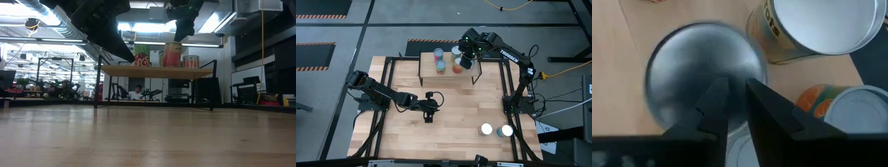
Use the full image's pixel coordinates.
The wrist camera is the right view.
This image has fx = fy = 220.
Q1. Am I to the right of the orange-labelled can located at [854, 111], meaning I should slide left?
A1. no

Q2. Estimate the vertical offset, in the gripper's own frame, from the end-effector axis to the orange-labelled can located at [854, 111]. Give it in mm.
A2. down by 46 millimeters

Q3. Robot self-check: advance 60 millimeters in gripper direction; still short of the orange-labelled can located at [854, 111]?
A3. no

